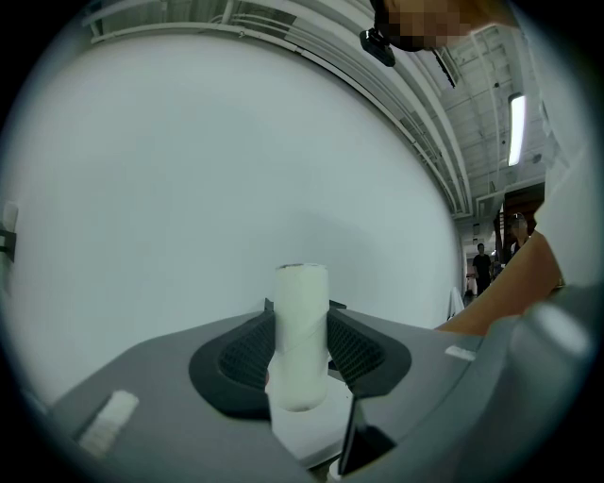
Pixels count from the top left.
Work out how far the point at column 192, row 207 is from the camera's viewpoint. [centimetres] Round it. 25 cm
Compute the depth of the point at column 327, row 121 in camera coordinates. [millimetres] 510 mm
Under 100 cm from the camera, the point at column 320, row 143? yes
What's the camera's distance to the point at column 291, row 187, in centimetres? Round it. 37 cm
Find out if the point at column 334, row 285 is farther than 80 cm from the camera no
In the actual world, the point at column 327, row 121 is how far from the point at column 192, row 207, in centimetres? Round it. 62 cm
